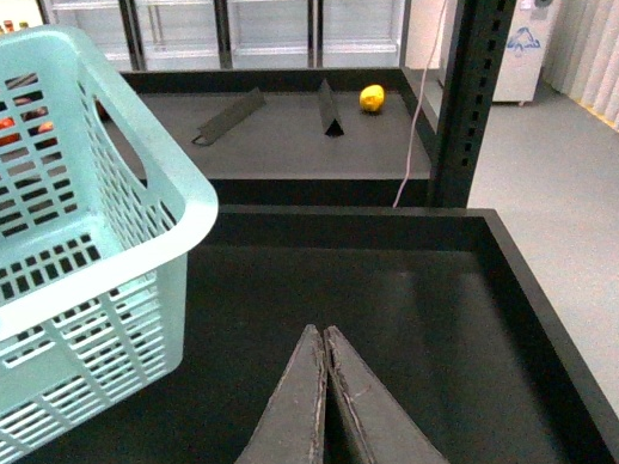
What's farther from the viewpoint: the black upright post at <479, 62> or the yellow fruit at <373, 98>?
The yellow fruit.
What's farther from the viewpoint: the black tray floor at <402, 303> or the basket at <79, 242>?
The black tray floor.
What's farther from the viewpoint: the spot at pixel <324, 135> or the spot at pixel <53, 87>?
The spot at pixel <324, 135>.
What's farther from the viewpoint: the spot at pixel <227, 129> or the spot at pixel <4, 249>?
The spot at pixel <227, 129>.
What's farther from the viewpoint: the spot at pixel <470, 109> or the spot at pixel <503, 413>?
The spot at pixel <470, 109>.
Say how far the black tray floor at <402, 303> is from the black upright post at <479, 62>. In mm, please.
About 353 millimeters.
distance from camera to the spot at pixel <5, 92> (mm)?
About 378 millimeters.
